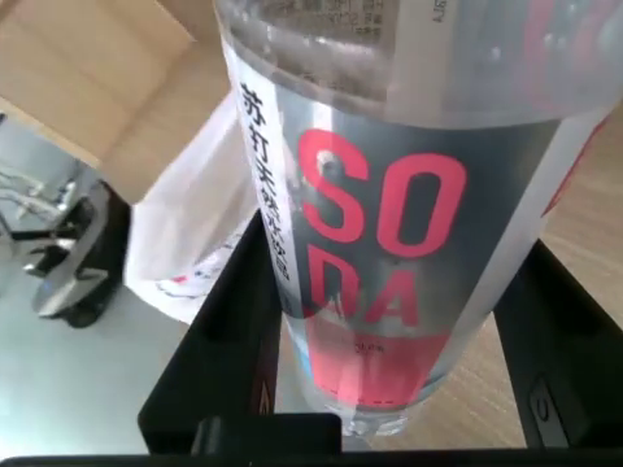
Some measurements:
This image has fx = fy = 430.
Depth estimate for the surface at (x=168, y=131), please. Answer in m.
0.798 m
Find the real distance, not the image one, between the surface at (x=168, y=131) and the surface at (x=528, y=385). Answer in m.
0.805 m
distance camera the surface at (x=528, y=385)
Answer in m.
0.088 m
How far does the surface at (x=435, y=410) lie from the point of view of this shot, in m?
0.298 m
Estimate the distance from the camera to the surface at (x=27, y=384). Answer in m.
1.973 m
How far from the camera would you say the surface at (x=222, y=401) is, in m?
0.070 m
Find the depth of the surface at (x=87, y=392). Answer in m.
1.703 m
